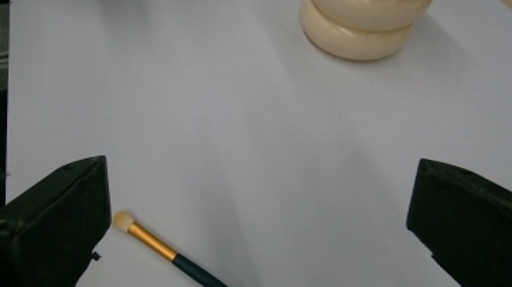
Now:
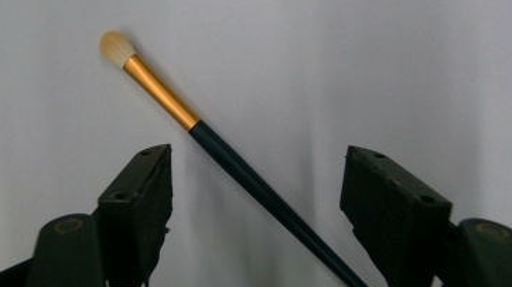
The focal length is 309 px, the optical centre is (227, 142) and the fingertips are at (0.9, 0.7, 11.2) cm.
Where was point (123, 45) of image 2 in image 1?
[127, 218]
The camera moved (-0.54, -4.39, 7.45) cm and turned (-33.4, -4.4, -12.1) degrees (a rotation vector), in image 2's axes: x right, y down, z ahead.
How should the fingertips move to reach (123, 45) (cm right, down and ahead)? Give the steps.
In image 1: (127, 218)
Lens distortion: small
Without the rotation = (127, 218) rotated by (33.4, 4.4, 12.1) degrees = (155, 12)
Disparity in y = 12 - 45 = -33 px
Pixels from centre = 12 - 142 = -130 px
Depth = (focal length * move down - pixels from centre * move ahead) / disparity = (309 * (-4.39) - (-130) * 7.45) / (-33) = (-1356.51 - (-968.5)) / (-33) = -388.01 / (-33) = 11.8 cm
Right of the camera = (x - centre x) * depth / focal length = (123 - 227) * 11.8 / 309 = -4.0 cm
Down from the camera = (y - centre y) * depth / focal length = (45 - 142) * 11.8 / 309 = -3.7 cm
From the fingertips = (right, down, depth) - fingertips = (-4.0, -3.7, 11.8) - (0.9, 0.7, 11.2) = (-4.9, -4.4, 0.6) cm
If I closed now, would that point be between the fingertips? no
